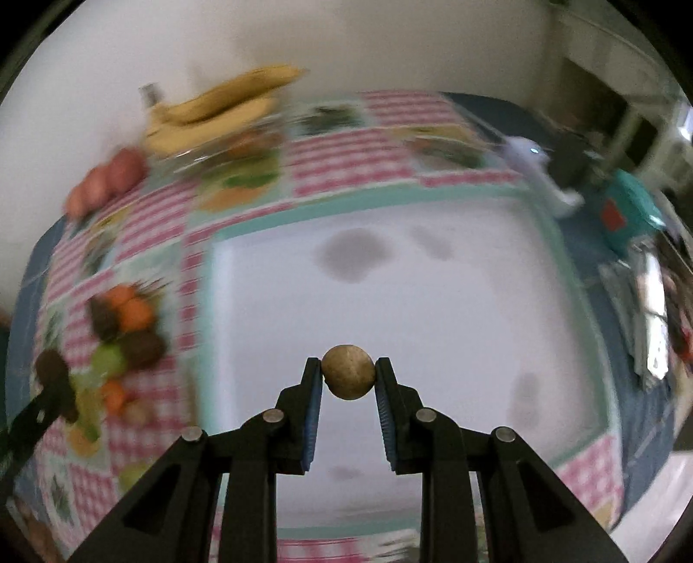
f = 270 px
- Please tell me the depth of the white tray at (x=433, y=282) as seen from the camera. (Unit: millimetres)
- 196mm, roughly.
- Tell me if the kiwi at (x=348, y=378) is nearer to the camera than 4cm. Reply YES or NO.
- NO
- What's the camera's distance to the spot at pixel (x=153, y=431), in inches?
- That's 6.4in.
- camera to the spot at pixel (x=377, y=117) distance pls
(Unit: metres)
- Close to 0.303m.
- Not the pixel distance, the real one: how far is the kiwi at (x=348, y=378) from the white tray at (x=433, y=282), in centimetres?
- My estimate is 12.3cm.
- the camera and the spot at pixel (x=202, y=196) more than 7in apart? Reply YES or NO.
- YES
